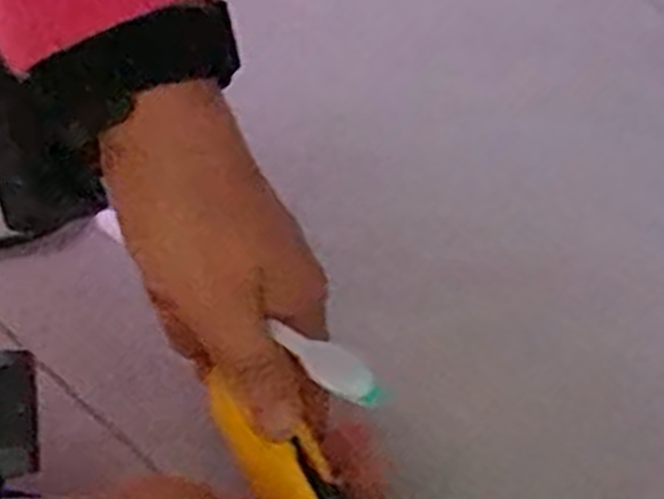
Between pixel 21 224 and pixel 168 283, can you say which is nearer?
pixel 168 283

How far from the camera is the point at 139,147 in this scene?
1.037 feet

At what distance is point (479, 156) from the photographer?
438 millimetres

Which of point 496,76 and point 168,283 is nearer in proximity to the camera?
point 168,283

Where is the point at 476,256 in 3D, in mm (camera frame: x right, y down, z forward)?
(62, 3, 423)

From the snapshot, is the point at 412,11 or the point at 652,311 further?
the point at 412,11

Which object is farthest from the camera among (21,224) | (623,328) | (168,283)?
(623,328)

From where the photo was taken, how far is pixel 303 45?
456mm

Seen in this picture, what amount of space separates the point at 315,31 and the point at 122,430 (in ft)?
0.642

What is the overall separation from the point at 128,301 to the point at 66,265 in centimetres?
3.1

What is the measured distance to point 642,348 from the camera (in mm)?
401

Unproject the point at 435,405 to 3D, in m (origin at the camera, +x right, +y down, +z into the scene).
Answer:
(0.043, 0.064, 0.403)

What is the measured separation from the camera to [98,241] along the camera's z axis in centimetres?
43.9

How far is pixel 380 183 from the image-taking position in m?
0.436

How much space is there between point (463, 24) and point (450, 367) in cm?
16.0

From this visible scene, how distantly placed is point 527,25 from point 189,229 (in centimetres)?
21.5

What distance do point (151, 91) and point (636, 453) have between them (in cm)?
23.1

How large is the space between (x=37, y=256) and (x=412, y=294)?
6.38 inches

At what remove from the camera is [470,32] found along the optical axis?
45.8 cm

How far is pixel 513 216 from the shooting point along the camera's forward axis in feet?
1.404

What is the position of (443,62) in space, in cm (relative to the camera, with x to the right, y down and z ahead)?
(5.1, -8.3, 45.5)

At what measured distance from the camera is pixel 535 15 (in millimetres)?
458

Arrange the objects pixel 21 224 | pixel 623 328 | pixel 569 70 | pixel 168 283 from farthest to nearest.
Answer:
pixel 569 70, pixel 623 328, pixel 21 224, pixel 168 283
